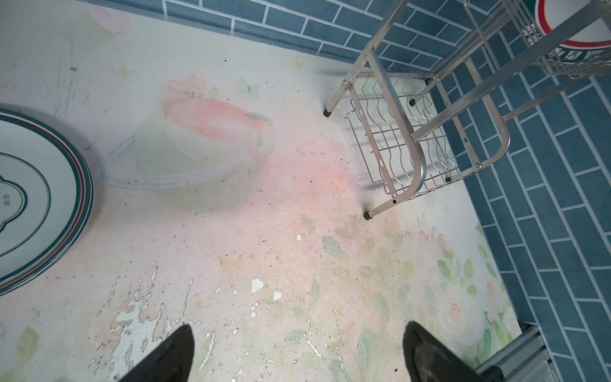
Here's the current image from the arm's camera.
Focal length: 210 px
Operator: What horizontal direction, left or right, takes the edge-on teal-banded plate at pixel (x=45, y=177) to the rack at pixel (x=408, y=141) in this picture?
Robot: right
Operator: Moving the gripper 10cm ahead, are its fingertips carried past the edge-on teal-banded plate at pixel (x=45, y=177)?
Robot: No.
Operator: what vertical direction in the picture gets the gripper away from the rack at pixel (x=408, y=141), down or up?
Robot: down
